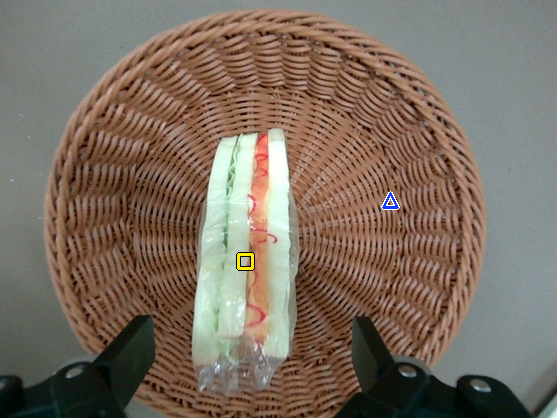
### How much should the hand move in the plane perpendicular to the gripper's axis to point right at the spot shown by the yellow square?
In the plane normal to the approach direction, the tool must move to align with the spot shown by the yellow square by 0.6 centimetres to the left and 2.5 centimetres up.

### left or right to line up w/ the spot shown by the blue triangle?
Aligning the TCP with the spot shown by the blue triangle requires a shift to the right.

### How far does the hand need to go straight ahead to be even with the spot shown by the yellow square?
The forward distance from the fingertips along the approach axis to the spot shown by the yellow square is 1.7 centimetres.

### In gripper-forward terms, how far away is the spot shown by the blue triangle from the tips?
Along where the gripper points, the separation between its tips and the spot shown by the blue triangle is 10.7 centimetres.

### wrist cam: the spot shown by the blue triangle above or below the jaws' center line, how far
Measured in the wrist cam image, the spot shown by the blue triangle's vertical distance from the end effector's aim line is 4.5 centimetres up.

